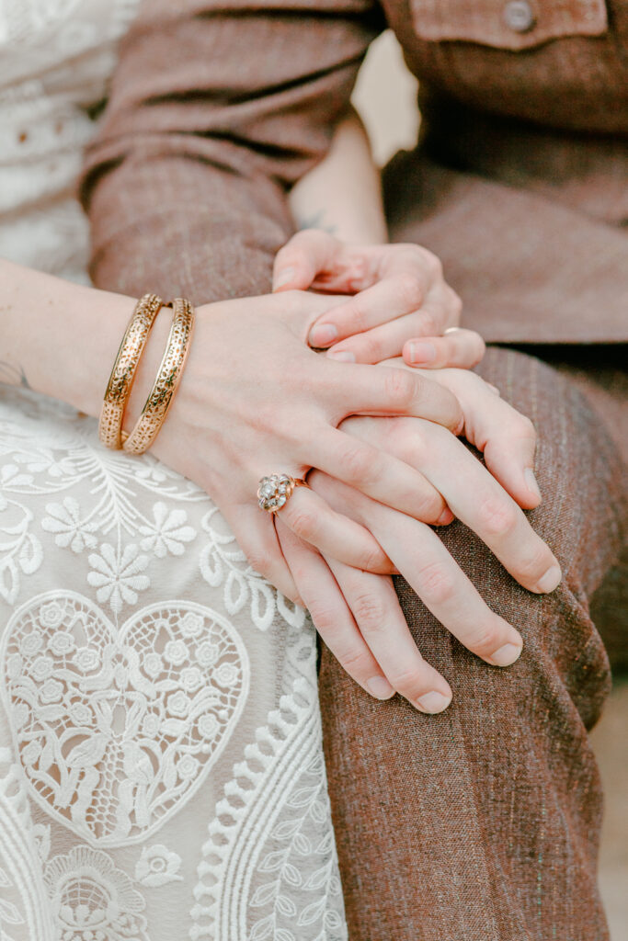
The estimate for the length of the engraved gold bangle at [164, 380] is 2.5 inches.
Looking through the camera, the engraved gold bangle at [164, 380] is about 19.1 inches away.
The segment joining the engraved gold bangle at [164, 380] and the gold bangle bracelet at [126, 368] has a length of 0.6 inches.
Physically, the gold bangle bracelet at [126, 368] is about 2.5 inches in length.
